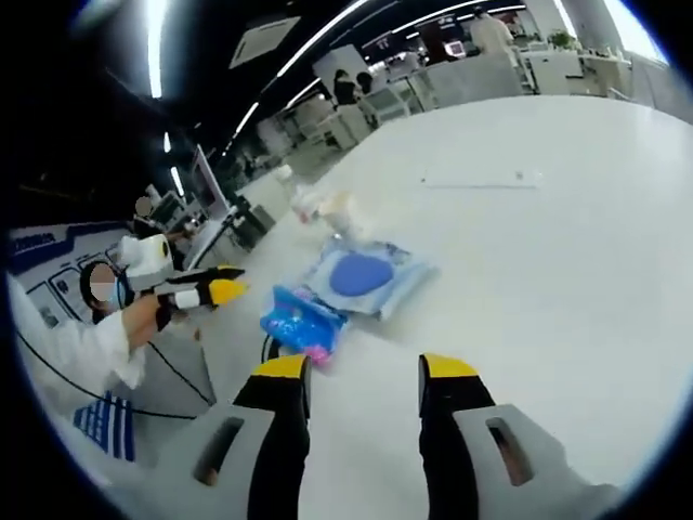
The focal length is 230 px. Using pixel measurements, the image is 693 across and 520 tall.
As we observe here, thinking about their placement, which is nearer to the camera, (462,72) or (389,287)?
(389,287)

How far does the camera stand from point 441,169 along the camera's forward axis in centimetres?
43.9

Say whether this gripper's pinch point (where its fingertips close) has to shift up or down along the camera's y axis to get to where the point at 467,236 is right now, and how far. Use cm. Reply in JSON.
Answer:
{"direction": "up", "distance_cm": 7.8}

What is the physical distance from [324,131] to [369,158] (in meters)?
4.253

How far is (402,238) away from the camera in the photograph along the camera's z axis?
35.4 cm

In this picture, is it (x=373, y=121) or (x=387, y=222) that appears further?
(x=373, y=121)

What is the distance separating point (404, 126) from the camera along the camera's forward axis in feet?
2.713

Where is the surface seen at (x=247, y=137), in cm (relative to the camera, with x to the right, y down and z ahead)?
(-258.4, -268.1, 433.2)

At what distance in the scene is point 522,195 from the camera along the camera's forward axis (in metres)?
0.271

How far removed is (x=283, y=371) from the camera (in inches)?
3.24

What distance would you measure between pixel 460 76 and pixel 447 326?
1117mm

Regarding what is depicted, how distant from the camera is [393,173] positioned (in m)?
0.541

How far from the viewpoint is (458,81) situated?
0.776 meters

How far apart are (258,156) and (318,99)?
75.95 inches

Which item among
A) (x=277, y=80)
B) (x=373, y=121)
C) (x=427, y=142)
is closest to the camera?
(x=427, y=142)

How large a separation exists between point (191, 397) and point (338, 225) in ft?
1.524

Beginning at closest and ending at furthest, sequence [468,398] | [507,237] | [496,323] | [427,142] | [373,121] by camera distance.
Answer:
1. [468,398]
2. [496,323]
3. [507,237]
4. [427,142]
5. [373,121]

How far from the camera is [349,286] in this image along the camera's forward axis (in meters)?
0.308

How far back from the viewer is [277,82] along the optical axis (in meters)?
3.866

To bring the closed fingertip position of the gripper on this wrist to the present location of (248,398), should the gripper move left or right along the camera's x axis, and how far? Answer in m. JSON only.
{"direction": "left", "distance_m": 0.049}

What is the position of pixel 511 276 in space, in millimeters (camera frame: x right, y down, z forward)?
(167, 26, 210)

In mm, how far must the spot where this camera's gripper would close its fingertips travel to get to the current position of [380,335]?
135

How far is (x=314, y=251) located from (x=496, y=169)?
15.65 inches

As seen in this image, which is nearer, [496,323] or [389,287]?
[496,323]

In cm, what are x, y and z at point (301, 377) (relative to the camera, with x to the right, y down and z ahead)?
(-2.3, 4.9, 7.9)

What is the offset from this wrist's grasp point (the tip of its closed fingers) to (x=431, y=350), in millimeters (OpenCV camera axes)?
(62, 44, 82)

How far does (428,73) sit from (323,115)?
4392 millimetres
